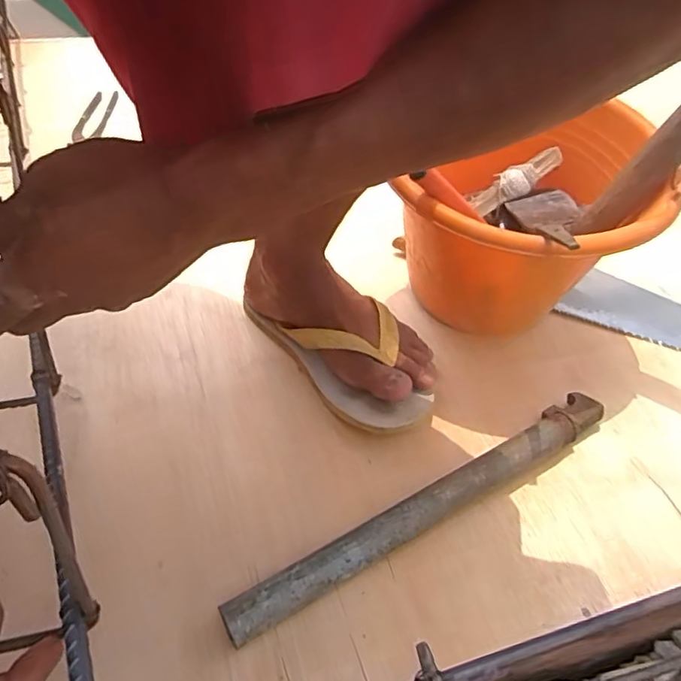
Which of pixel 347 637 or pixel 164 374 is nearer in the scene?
pixel 347 637

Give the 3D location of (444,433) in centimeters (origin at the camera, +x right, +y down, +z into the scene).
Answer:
(8.9, 7.9, 47.3)

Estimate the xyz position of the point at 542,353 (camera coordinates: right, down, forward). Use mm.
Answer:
(200, 13, 549)

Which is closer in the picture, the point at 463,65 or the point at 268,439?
the point at 463,65

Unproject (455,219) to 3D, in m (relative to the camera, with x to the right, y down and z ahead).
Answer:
(0.085, -0.090, 0.413)

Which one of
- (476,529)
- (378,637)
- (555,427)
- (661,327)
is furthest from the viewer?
(661,327)

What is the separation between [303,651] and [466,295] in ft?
1.028

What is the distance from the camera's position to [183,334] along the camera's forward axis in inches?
21.64

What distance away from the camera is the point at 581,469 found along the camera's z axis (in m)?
0.446

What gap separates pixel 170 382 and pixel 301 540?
0.196 metres

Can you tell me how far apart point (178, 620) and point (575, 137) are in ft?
1.825

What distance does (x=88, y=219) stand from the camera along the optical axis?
22.8 cm

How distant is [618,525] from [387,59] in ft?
1.216

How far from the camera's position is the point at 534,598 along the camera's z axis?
14.53 inches

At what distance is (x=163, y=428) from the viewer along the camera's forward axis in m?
0.462

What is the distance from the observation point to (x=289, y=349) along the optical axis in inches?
20.67

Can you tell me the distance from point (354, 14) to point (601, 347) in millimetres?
454

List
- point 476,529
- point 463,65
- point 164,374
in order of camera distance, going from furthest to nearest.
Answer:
1. point 164,374
2. point 476,529
3. point 463,65

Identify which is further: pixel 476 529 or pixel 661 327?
pixel 661 327

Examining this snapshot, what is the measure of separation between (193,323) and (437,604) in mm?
350

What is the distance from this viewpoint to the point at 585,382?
51.8 centimetres

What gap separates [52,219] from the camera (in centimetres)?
22.7

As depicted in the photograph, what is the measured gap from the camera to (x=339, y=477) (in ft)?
1.437
